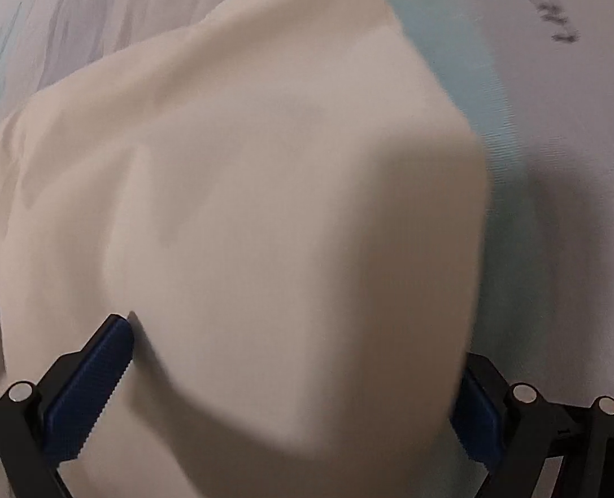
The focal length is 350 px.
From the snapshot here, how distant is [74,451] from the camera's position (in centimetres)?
6.2

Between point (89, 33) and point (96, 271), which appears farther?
point (89, 33)

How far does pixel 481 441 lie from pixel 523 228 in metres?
0.079

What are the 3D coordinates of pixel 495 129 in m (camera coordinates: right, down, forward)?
(0.077, -0.047, 0.123)

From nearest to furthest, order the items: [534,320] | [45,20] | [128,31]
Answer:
[534,320], [128,31], [45,20]

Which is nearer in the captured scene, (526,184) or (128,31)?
(526,184)

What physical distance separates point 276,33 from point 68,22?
12.94 inches

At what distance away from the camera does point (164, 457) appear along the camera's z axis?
11.0 centimetres

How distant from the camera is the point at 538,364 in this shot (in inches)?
4.16

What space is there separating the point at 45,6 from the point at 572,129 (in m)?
0.609

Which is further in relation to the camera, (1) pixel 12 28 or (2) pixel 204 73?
(1) pixel 12 28

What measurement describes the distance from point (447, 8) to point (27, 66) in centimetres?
46.6

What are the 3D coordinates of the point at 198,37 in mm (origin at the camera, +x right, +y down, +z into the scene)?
(-45, -91, 126)

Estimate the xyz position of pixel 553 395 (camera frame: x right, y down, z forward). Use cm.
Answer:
(9.4, 5.7, 10.0)

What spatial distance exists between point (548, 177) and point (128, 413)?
0.609ft

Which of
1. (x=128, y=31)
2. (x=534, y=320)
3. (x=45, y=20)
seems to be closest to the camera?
(x=534, y=320)

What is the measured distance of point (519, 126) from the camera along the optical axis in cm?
11.8

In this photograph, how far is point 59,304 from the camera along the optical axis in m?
0.124

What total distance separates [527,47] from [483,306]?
0.388 ft

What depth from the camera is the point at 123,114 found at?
0.133 m

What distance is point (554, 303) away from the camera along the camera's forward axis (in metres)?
0.107

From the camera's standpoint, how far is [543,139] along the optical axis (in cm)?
11.4

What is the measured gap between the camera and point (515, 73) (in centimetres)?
12.0
